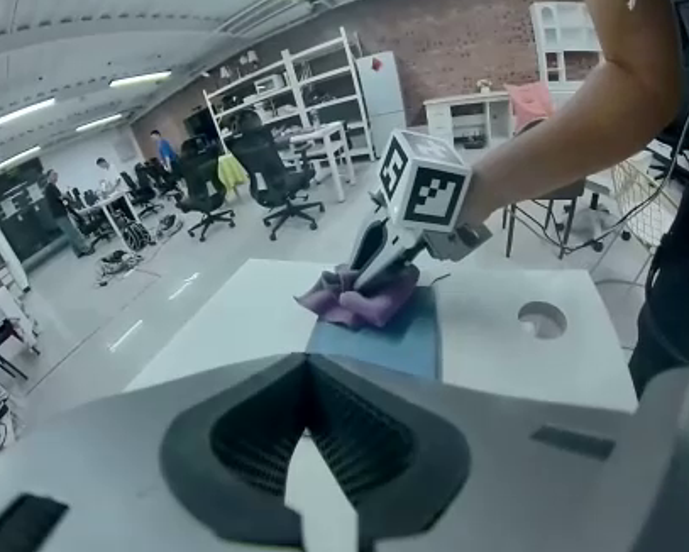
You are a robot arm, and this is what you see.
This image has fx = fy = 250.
Q1. Estimate depth: the notebook located at (400, 344). Roughly is fine.
A1. 1 foot

Q2. The cloth located at (356, 302) vs the spot at (85, 359): is the first one farther from the camera? True or false?
A2. False

Q3. If I'm looking through this camera, how far away is the spot at (281, 249)? Roughly is fine.
A3. 7 feet

Q4. What is the distance between the camera and the spot at (281, 193)? Roughly is fine.
A4. 7 feet

Q5. How far is it from the cloth located at (356, 302) over to the spot at (281, 193)? Roughly is fine.
A5. 6 feet

